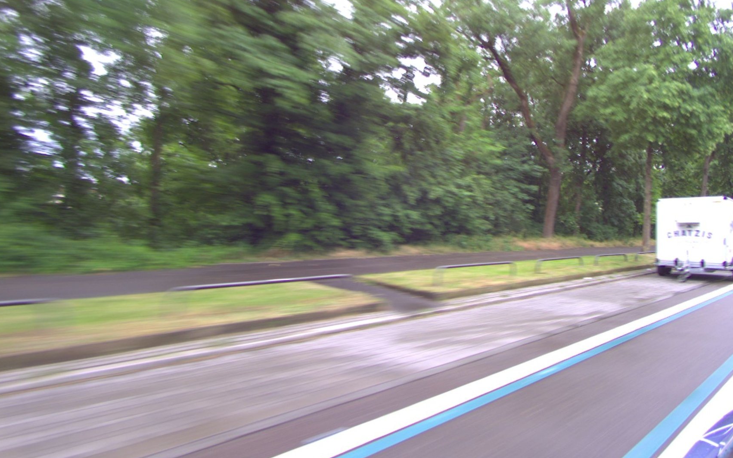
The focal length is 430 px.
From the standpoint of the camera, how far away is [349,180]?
1452 centimetres

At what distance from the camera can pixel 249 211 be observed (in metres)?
12.8

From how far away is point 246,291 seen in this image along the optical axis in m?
7.59

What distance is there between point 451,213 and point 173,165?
438 inches

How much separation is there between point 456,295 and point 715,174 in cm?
3412

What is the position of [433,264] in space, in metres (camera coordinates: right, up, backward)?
(2.08, -1.07, -13.34)

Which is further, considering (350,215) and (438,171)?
(438,171)

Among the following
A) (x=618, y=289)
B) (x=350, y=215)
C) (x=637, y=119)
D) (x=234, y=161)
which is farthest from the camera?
(x=637, y=119)

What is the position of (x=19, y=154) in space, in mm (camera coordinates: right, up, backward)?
(-13141, 2710, -16261)

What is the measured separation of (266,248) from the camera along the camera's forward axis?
1271 centimetres

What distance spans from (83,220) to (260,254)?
1264cm

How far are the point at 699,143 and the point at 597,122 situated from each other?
8707 millimetres

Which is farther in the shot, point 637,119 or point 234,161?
point 637,119

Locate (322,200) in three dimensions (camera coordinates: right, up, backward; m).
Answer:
(-1.50, 0.93, -14.68)

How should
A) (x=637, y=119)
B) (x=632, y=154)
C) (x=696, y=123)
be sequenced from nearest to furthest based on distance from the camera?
(x=696, y=123) → (x=637, y=119) → (x=632, y=154)

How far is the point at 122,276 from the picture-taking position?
9112mm

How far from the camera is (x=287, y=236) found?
42.5 ft

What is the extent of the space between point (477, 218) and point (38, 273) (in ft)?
51.3

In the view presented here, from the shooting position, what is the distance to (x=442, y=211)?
17875 mm

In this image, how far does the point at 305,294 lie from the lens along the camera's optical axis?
733 centimetres

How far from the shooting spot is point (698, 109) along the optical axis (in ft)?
57.1

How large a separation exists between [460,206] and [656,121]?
882 cm
